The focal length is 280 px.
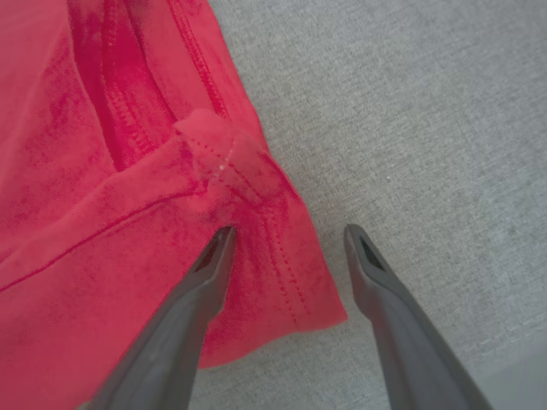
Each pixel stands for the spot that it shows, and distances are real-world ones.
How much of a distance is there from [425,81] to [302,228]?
7.7 centimetres

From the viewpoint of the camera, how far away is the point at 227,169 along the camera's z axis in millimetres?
95

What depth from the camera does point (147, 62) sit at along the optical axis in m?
0.130

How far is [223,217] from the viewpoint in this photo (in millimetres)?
110

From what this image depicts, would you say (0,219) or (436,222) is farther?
(0,219)

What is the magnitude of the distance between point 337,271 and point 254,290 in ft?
0.111

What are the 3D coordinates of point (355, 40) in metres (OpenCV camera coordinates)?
(0.034, -0.069, 0.118)

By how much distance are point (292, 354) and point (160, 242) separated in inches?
2.74

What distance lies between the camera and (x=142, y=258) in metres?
0.116

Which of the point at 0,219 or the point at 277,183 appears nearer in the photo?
the point at 277,183

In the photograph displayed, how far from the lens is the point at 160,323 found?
6.8 centimetres

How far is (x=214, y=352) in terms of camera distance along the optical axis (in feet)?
0.357

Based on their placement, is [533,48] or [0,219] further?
[0,219]

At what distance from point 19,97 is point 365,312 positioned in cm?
17.3

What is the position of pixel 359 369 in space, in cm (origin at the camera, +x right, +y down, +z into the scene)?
(3.4, 6.4, 10.1)

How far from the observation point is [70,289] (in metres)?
0.119

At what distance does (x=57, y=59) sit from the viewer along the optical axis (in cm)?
12.8

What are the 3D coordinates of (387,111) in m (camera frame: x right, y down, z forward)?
(0.045, -0.038, 0.109)

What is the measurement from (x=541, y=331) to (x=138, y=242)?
16.0 cm

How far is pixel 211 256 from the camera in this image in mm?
94

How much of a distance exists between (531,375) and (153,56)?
0.202 metres
